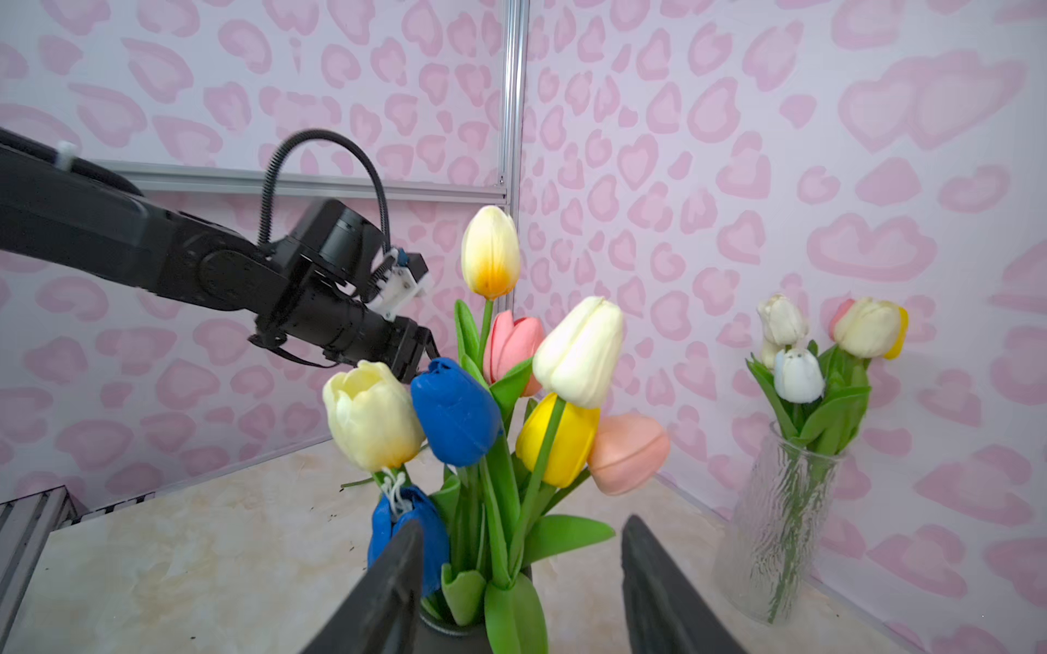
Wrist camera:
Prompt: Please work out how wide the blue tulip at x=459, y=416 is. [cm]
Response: It measures about 4.1 cm.

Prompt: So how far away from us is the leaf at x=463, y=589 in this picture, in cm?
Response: About 16.2 cm from the camera.

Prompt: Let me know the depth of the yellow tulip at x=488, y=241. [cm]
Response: It's roughly 18.9 cm from the lens.

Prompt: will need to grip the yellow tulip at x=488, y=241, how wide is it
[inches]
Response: Best guess: 1.2 in.

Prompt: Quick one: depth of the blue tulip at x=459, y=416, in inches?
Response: Close to 5.7 in.

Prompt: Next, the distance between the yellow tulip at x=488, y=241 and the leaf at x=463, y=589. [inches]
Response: Around 6.0 in.

